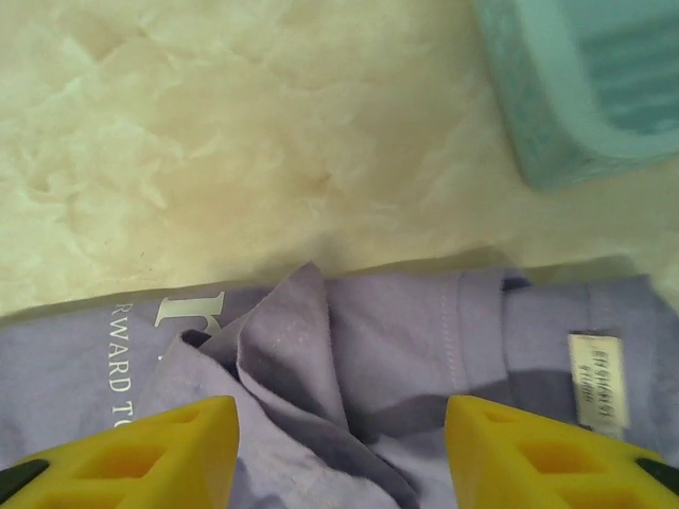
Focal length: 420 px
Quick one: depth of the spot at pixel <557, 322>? 16.4 centimeters
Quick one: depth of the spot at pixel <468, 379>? 17.5 centimeters
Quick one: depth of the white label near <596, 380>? 16.0 centimeters
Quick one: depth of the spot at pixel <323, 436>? 15.6 centimeters
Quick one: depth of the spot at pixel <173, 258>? 20.8 centimeters
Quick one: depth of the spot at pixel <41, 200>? 22.2 centimeters
